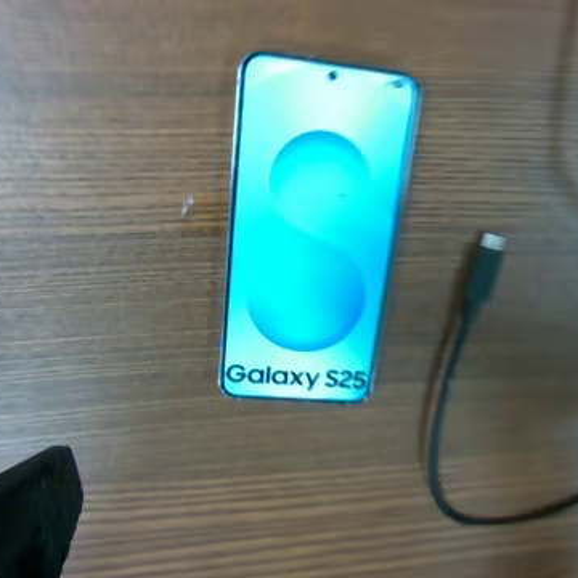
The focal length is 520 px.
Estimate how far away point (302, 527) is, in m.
0.275
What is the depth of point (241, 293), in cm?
22.2
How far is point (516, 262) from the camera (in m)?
0.246
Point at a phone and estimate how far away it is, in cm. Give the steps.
Pixel: (326, 113)
Opposite edges: (307, 399), (331, 63)
Size in the image = sqrt((331 - 307)^2 + (399 - 63)^2) = 337 px
Actual size ≈ 14.3 cm
Distance = focal length * actual size / size in the image = 520 * 14.3 / 337 = 22.1 cm
